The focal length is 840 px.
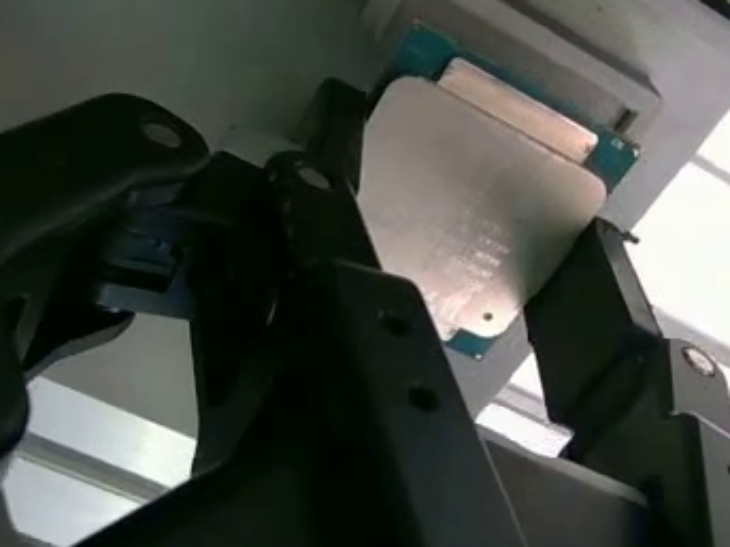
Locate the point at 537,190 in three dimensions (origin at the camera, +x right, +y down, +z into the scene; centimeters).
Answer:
(2.9, -1.4, 13.9)

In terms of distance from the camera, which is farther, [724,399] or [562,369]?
[562,369]

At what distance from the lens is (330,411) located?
0.261 ft

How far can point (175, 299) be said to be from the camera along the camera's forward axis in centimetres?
10.7

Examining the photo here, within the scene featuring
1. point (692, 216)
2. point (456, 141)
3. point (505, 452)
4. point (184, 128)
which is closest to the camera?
point (505, 452)

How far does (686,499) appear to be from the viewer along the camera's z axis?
87 millimetres

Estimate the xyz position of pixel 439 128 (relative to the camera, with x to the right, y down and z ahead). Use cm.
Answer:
(1.2, -2.3, 13.3)

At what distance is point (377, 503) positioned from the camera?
0.068m

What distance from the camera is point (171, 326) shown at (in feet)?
0.656

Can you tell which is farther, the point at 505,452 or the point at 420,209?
the point at 420,209

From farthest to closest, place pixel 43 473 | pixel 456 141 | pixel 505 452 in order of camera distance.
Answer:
pixel 43 473
pixel 456 141
pixel 505 452

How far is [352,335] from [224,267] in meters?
0.032

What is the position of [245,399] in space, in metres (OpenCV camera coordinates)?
(-0.013, 0.014, 0.097)

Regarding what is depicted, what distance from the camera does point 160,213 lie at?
0.103 meters

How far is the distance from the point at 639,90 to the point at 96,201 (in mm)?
103

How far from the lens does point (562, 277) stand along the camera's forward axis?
0.479 ft

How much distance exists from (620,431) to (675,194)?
86 mm

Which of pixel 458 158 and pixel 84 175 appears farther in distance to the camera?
pixel 458 158

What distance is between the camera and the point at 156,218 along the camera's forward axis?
0.103 metres

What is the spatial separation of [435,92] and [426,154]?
10 mm

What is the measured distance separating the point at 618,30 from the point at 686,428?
0.286 ft

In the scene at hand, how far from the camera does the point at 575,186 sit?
0.454ft

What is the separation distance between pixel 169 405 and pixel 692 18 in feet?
0.493
